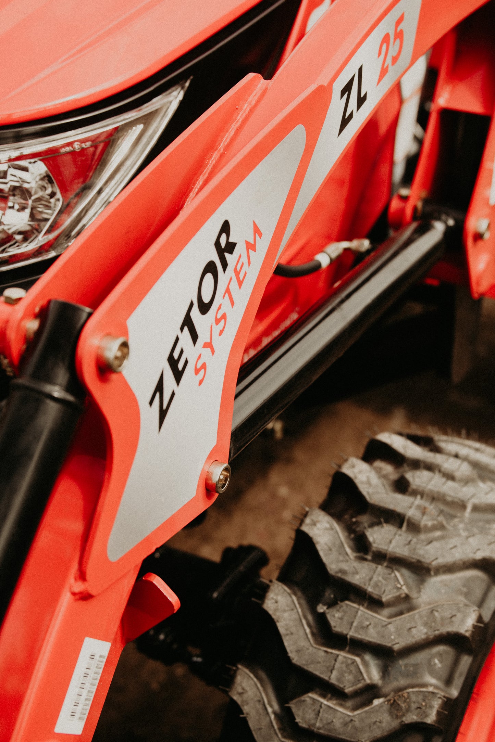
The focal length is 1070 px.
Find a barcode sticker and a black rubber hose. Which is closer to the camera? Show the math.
Barcode sticker: pixel (82, 686), depth ≈ 94.1 cm
Black rubber hose: pixel (297, 269), depth ≈ 123.7 cm
Depths: 94.1 < 123.7
Answer: barcode sticker
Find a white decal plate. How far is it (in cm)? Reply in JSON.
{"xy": [193, 344], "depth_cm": 96.2}
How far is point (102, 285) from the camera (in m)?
0.918
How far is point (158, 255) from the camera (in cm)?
89.5
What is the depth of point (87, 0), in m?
1.188
